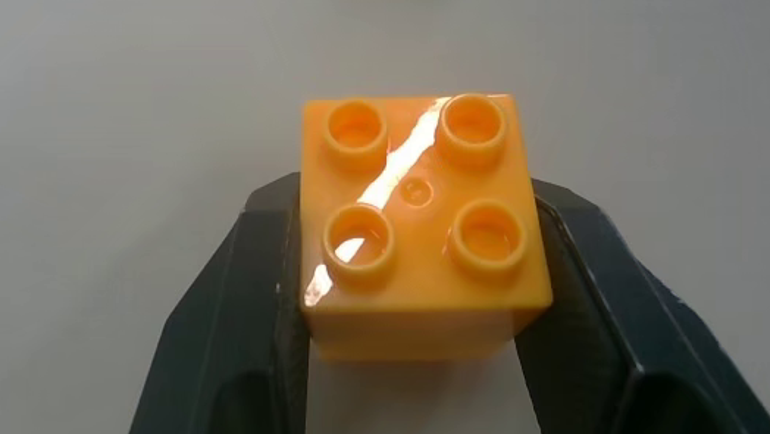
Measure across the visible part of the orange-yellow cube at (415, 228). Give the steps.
Actual size ≈ 3.2 cm
Edges: (302, 233), (537, 224)
Size in pixels = √((537 - 302)² + (233 - 224)²) = 235 px
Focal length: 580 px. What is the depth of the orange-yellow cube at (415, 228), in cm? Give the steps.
Depth = focal length · actual size / size in pixels = 580 · 3.2 / 235 = 7.9 cm
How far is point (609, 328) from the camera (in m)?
0.063
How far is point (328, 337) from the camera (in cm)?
8.5
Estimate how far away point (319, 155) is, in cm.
8.5
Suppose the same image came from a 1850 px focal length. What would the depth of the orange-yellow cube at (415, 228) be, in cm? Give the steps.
Depth = focal length · actual size / size in pixels = 1850 · 3.2 / 235 = 25.2 cm
